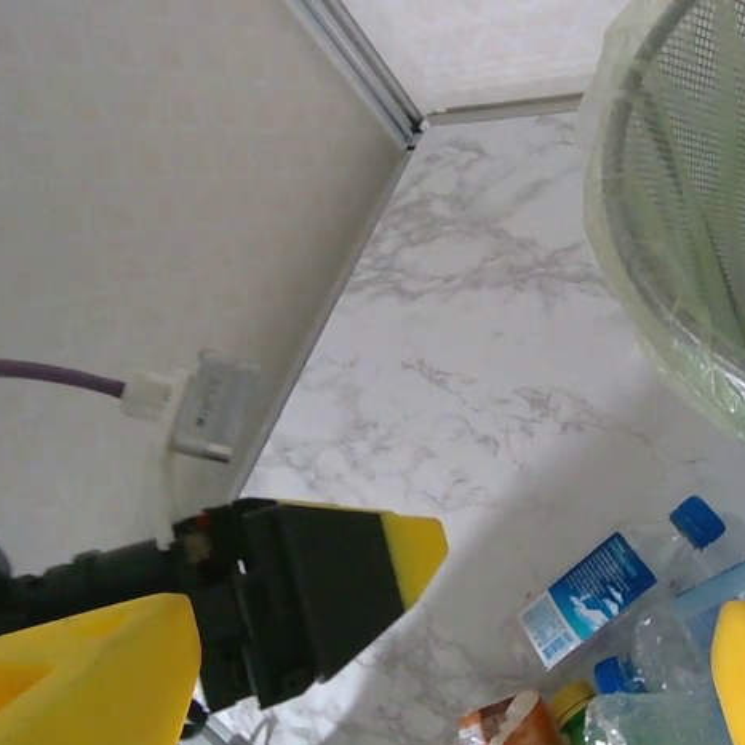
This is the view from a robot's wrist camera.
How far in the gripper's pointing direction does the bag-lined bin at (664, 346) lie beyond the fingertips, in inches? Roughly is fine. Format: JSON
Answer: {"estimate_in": 5}
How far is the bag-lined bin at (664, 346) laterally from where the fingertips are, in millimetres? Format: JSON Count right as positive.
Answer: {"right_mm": 65}
